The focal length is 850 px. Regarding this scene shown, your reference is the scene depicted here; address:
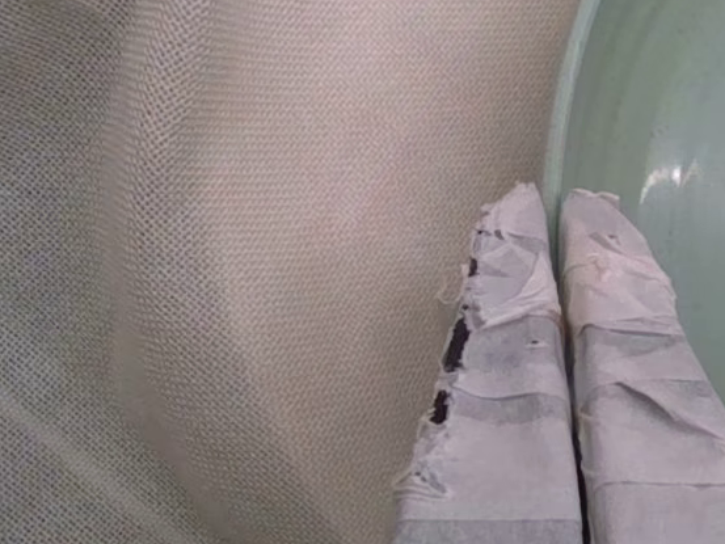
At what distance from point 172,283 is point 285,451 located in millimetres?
30

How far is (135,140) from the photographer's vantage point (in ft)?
0.391

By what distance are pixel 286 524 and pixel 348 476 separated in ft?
0.039

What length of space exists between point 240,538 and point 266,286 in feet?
0.137

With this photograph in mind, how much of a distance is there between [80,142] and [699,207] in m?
0.102

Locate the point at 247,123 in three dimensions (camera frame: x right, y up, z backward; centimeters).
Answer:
(-1.6, 2.1, -12.4)

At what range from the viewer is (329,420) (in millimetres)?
131

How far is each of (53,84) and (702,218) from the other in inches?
4.17

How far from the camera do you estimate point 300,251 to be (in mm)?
129

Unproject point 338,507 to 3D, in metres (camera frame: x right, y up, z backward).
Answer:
(-0.003, -0.036, -0.133)

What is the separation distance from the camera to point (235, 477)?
0.436 feet

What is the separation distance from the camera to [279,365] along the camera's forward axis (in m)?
0.128

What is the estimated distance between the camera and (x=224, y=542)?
0.140 meters

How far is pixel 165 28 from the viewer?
0.113 metres

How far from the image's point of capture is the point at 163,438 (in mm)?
136

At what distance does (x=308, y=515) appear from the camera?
5.21 inches

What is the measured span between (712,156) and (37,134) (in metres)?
0.109

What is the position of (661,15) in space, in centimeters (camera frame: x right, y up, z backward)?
(5.1, 4.4, -13.9)
